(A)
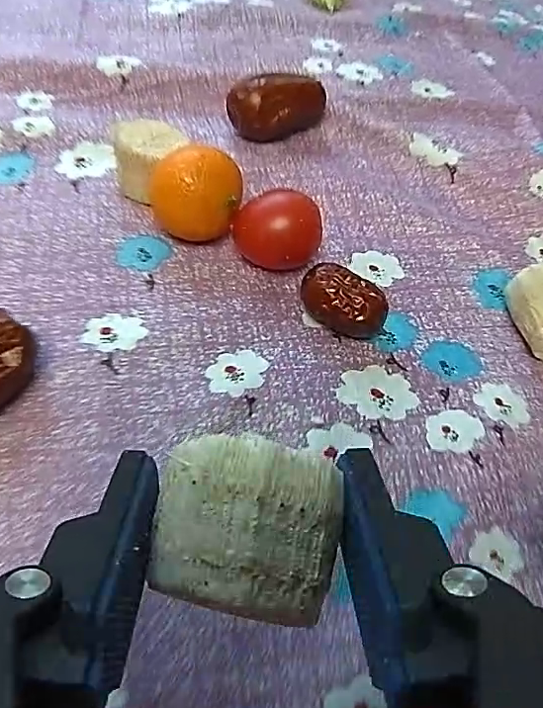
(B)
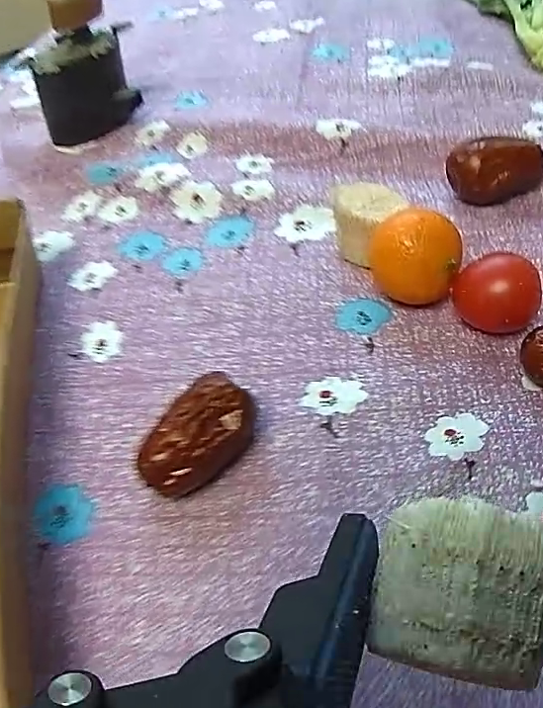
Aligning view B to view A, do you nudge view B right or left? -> left
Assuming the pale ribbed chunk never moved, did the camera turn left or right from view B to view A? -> right
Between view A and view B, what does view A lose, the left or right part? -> left
